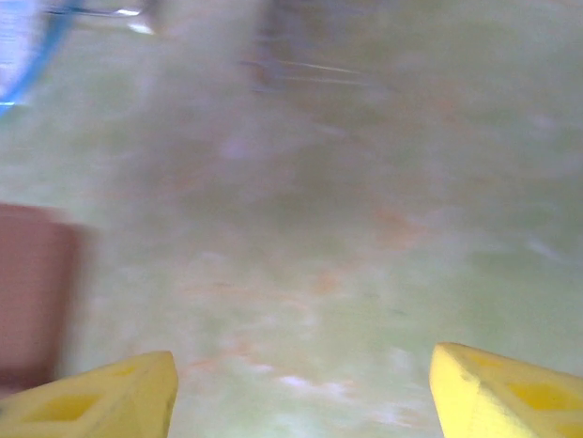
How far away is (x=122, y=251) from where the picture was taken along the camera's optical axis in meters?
0.262

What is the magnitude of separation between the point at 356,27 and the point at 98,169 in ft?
0.708

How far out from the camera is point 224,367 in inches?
8.64

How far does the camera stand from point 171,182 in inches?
10.15

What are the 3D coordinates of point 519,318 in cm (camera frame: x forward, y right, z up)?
(17.2, 10.9, -4.7)

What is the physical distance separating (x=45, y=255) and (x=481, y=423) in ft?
0.342

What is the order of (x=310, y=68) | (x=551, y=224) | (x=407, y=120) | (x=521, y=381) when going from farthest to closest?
(x=310, y=68) → (x=407, y=120) → (x=551, y=224) → (x=521, y=381)

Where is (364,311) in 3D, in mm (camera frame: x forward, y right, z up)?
(197, 40, -50)

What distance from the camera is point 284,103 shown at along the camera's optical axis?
23.7 cm

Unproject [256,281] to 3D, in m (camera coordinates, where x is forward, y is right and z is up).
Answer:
(0.222, -0.021, -0.038)

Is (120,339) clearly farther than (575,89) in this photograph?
Yes

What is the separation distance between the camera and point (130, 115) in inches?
11.14

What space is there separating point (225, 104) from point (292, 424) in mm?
205

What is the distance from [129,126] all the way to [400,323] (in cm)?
24.0

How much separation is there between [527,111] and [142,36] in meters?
0.280

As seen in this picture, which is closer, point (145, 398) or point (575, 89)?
point (145, 398)

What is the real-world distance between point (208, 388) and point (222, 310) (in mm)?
47

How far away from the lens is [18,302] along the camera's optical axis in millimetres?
86

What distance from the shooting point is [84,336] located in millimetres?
261

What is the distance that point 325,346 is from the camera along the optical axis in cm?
20.1

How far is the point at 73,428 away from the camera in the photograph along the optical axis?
6.0cm

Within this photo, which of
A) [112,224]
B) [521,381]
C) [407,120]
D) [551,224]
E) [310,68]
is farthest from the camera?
[112,224]

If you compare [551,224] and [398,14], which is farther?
[398,14]
